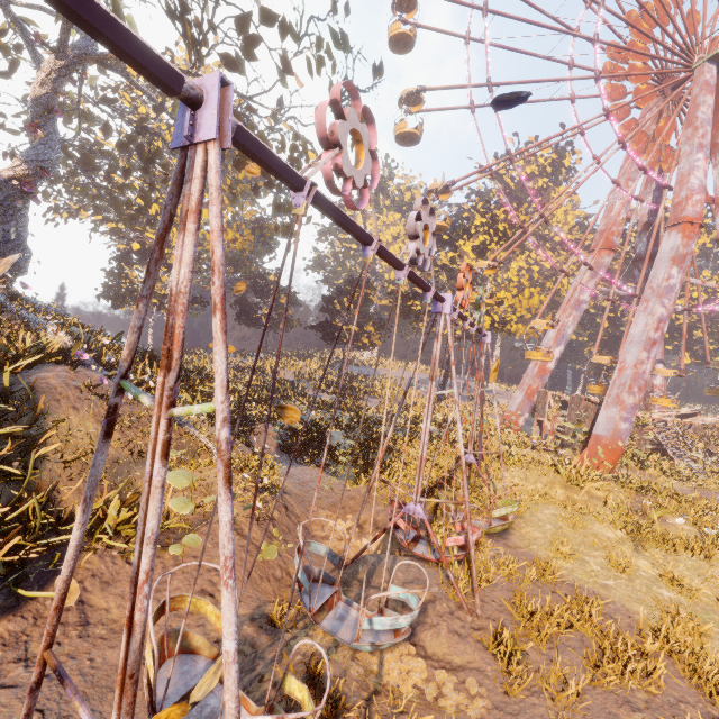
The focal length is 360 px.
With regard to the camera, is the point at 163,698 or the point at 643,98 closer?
the point at 163,698

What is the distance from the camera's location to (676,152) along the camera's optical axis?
2461cm

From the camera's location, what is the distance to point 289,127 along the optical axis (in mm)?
16250

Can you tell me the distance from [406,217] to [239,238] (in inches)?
1616

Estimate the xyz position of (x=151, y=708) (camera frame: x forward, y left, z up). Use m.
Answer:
(4.07, 2.36, -3.95)

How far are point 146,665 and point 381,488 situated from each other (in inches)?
352

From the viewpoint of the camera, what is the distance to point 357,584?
7742 mm

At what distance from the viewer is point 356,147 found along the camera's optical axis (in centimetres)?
401

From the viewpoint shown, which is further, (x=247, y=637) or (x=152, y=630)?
(x=247, y=637)

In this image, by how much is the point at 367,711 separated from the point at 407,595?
186cm

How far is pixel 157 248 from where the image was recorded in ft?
7.89

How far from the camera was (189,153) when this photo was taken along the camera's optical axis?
229 cm

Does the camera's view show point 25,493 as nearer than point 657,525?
Yes

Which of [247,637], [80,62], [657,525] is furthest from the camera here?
[80,62]

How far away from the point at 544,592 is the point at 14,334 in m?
15.9

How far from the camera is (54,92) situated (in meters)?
14.3

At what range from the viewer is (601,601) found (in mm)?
7762

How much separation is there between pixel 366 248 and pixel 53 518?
7.14 metres

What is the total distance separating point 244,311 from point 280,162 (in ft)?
142

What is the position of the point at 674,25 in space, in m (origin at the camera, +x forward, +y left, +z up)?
(24.31, -21.31, 22.60)

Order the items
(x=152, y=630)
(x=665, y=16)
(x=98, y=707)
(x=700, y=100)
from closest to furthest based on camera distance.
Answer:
(x=152, y=630)
(x=98, y=707)
(x=700, y=100)
(x=665, y=16)

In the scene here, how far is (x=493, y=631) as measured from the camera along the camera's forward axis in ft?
21.9

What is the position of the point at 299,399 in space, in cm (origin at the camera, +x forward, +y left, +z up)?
(2988, 499, -331)
